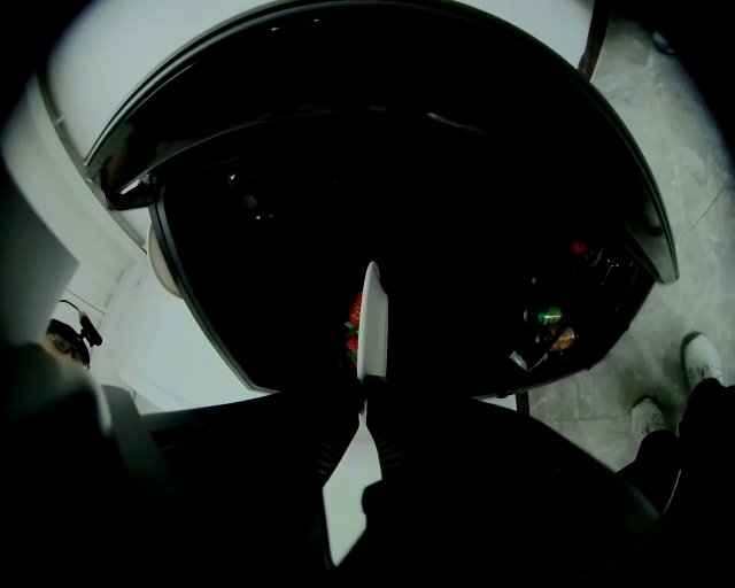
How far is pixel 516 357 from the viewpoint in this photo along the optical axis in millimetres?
318

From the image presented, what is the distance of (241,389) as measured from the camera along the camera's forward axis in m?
0.600
